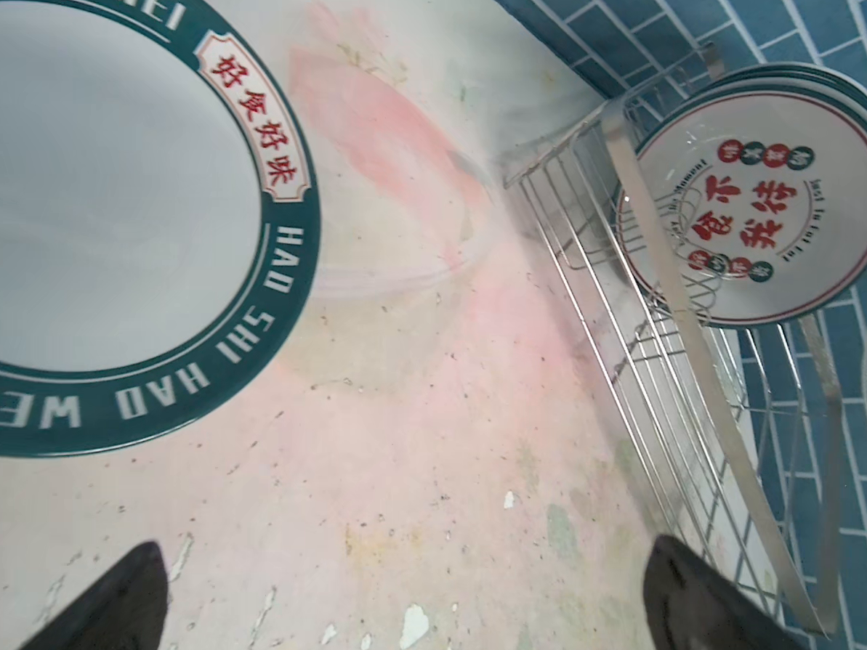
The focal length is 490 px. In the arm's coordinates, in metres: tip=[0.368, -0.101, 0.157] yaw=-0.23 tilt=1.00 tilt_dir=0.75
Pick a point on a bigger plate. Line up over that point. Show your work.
Bigger plate: at (22, 205)
Going straight down, the gripper lands at: (159, 504)
Error right in the picture ≈ -0.065 m
Error up in the picture ≈ 0.102 m
Picture right, in the arm's axes = (cos(yaw), sin(yaw)) = (cos(-0.23), sin(-0.23)) = (0.974, -0.228)
Picture up, in the arm's axes = (-sin(yaw), cos(yaw)) = (0.228, 0.974)
Move = error right × picture right + error up × picture up = -0.065 × (0.974, -0.228) + 0.102 × (0.228, 0.974) = (-0.040, 0.114) m
Goal = tip + move = (0.368, -0.101) + (-0.040, 0.114) = (0.328, 0.013) m
Distance to move = √((-0.040)² + 0.114²) = 0.121 m
Lined up to begin with (within 0.02 m)? 0.121 ≥ 0.02, so no
